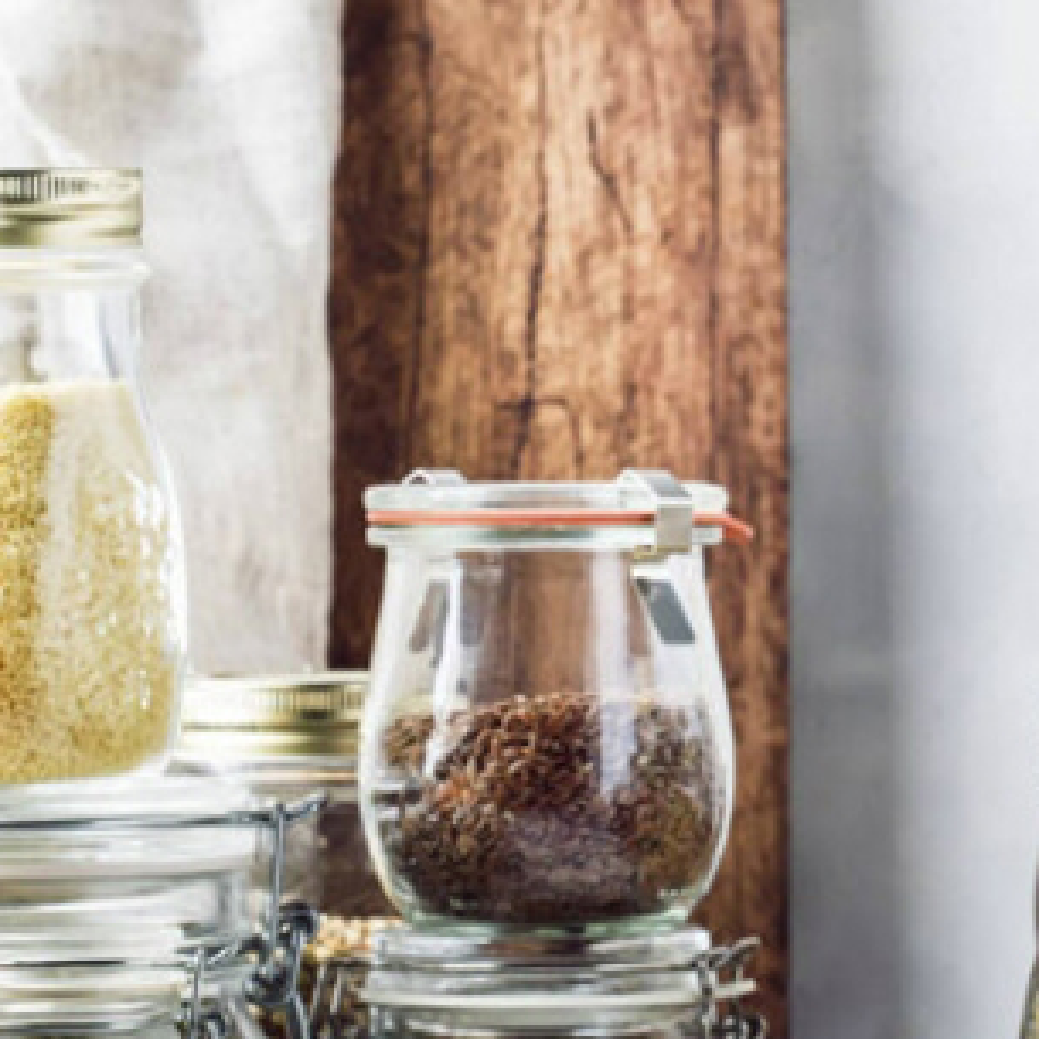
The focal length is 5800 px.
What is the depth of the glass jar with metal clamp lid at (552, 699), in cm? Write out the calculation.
Endpoints: (552, 481), (552, 929)
True size ≈ 11.2 cm
Size in the image = 929 - 481 = 448 px
Distance = focal length × true size / size in the image = 5800 × 11.2 / 448 = 145.0 cm
